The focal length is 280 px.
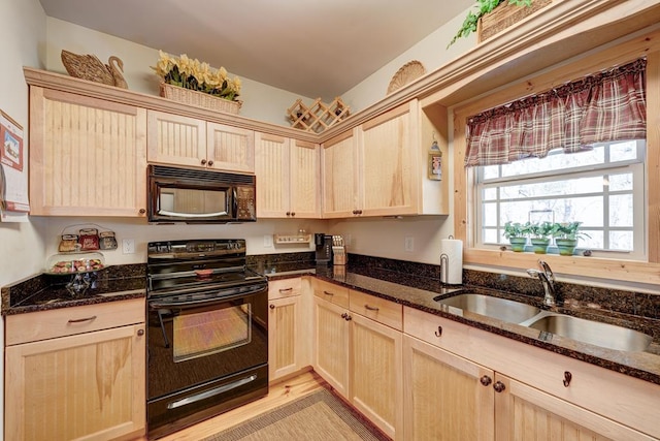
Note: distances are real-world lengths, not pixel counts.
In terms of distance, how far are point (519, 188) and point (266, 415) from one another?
2204 mm

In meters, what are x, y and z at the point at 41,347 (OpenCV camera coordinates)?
(-1.47, 0.65, 1.41)

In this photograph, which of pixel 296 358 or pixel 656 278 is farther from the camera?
pixel 296 358

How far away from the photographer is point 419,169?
174cm

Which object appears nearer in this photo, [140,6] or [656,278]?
[656,278]

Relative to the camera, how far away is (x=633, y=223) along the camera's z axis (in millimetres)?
1243

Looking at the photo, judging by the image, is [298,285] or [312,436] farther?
[298,285]

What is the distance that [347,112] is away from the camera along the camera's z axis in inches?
102

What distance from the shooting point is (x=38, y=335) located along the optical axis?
140 centimetres

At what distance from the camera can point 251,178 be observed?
2.26 meters

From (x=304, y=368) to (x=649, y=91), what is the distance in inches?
103

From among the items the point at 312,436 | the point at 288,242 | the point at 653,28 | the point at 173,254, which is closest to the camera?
the point at 653,28

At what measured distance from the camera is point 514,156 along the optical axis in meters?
1.58

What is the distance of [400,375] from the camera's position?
1.49m

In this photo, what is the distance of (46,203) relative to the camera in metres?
1.60

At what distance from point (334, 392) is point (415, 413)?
0.83m

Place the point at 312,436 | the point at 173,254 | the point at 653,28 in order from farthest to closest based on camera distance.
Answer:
the point at 173,254, the point at 312,436, the point at 653,28

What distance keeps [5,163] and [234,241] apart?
1.41m

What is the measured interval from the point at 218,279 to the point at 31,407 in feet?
3.48

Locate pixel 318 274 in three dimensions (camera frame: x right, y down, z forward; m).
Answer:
(-0.10, 0.43, 2.22)

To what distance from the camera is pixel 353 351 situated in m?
1.84

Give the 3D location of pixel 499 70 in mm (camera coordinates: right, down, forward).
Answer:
(871, -768, 1418)

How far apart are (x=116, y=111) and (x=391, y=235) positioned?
2.16 metres
